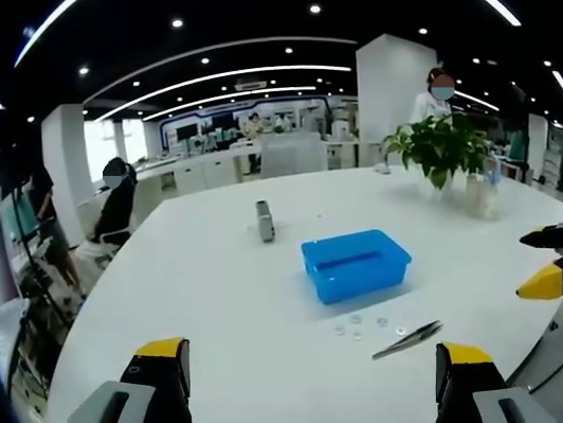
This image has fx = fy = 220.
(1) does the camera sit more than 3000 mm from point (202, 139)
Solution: Yes
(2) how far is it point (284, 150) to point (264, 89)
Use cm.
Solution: 408.1 cm
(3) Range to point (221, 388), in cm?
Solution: 21.2 cm
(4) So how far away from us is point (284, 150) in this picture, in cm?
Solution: 170.6 cm
